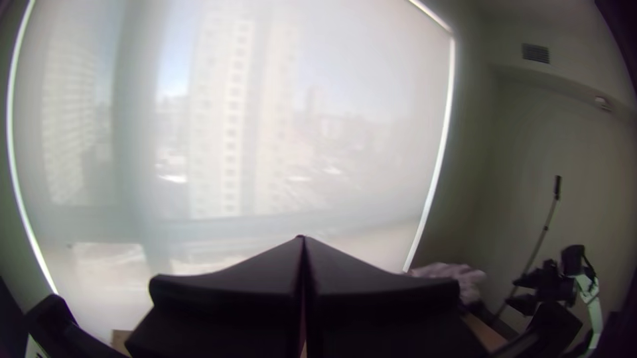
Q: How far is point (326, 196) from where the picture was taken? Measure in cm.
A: Maybe 83.9 centimeters.
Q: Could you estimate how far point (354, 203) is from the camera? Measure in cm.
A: The depth is 90.6 centimeters.
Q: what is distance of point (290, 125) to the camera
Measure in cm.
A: Around 70.6 centimeters.
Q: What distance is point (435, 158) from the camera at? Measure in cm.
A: It's 106.4 centimeters away.
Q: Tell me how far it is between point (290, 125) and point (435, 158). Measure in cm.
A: ~82.7 centimeters
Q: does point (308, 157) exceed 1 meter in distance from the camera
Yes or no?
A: No
